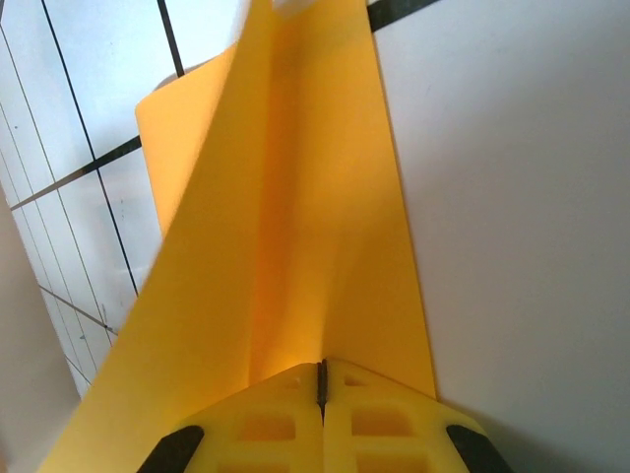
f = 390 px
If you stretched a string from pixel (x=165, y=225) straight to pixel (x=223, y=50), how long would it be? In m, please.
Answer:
0.072 m
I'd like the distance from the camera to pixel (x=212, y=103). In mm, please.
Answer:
96 mm
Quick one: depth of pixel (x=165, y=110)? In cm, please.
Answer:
11.2 cm
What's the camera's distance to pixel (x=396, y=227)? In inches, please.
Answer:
2.6 in
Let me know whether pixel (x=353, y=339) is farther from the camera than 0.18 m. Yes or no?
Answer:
no
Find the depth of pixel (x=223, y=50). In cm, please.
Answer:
8.7 cm
